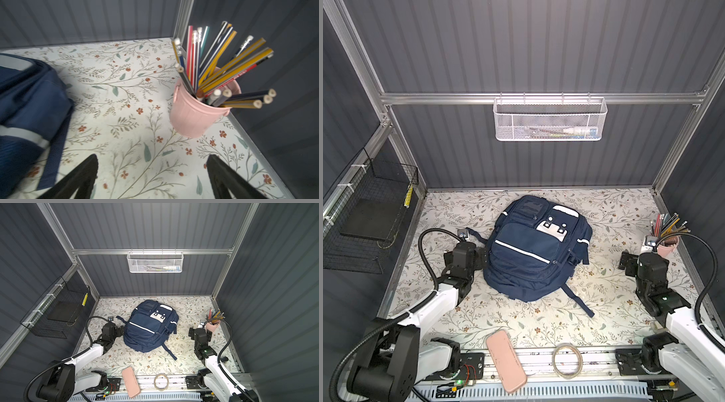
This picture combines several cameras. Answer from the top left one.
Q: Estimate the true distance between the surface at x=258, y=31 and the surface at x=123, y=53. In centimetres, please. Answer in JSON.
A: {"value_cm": 37.7}
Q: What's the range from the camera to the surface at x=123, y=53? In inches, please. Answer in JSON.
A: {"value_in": 16.1}
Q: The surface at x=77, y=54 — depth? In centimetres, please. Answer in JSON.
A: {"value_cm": 38.6}
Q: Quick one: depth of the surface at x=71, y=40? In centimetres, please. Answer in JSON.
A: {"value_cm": 44.6}
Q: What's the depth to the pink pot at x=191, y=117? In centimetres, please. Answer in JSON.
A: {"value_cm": 18.9}
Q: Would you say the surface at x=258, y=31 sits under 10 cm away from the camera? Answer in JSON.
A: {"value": false}
